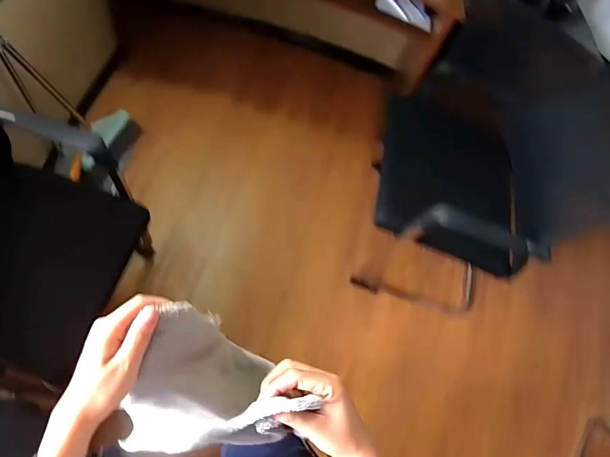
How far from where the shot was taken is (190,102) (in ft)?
5.386

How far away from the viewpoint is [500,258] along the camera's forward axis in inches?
45.64

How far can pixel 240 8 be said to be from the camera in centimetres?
169.1

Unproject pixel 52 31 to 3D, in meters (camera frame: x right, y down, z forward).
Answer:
(-0.753, -0.681, 1.110)

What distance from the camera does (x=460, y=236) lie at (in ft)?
3.337

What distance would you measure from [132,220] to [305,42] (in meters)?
1.279

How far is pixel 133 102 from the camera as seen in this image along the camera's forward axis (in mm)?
1583

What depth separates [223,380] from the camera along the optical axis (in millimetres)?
387

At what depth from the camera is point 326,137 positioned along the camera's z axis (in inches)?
66.08

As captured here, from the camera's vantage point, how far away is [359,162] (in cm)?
168.0

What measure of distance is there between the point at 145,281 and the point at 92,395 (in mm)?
1096

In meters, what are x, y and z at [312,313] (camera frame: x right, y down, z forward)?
(0.027, 0.281, 1.412)

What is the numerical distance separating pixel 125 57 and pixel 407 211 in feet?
4.360

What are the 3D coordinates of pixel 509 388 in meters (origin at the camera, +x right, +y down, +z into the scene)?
(0.818, 0.552, 1.428)

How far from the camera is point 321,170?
1650mm
